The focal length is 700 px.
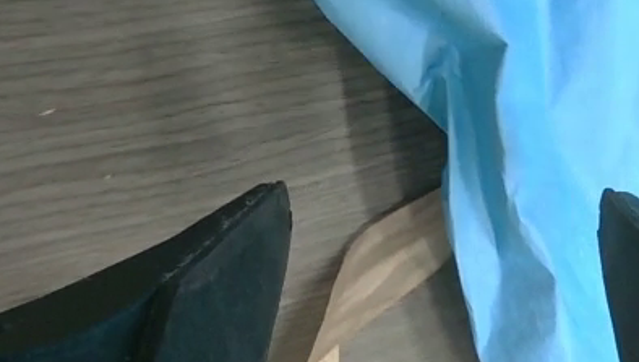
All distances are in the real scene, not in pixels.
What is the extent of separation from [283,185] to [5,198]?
0.255 ft

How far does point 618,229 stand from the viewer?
126 millimetres

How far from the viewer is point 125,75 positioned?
0.628ft

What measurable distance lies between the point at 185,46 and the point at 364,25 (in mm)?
49

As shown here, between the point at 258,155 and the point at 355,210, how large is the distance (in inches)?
1.39

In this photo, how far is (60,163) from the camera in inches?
7.60

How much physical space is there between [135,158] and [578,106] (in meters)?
0.121

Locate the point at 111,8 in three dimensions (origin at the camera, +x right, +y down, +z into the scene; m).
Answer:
(-0.052, -0.044, 0.186)

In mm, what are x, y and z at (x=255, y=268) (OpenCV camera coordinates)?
(-11, 15, 132)

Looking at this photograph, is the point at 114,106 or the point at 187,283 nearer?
the point at 187,283

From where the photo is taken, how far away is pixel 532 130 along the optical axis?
0.180 metres

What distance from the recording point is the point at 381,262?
0.222 meters

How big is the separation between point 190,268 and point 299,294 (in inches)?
4.72

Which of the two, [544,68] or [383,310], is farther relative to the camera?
[383,310]

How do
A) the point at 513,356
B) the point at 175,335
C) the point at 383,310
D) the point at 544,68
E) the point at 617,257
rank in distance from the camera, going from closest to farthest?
the point at 175,335 → the point at 617,257 → the point at 544,68 → the point at 513,356 → the point at 383,310

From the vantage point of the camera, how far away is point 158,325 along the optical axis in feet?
0.302

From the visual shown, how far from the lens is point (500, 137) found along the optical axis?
175 mm

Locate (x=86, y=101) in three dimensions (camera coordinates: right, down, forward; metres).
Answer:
(-0.058, -0.021, 0.190)

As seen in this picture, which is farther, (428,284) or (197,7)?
(428,284)

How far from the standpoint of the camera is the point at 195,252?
0.111m

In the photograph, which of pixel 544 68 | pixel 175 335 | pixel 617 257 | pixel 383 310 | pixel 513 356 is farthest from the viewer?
pixel 383 310

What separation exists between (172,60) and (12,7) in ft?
0.125

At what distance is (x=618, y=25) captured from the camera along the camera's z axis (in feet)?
0.574
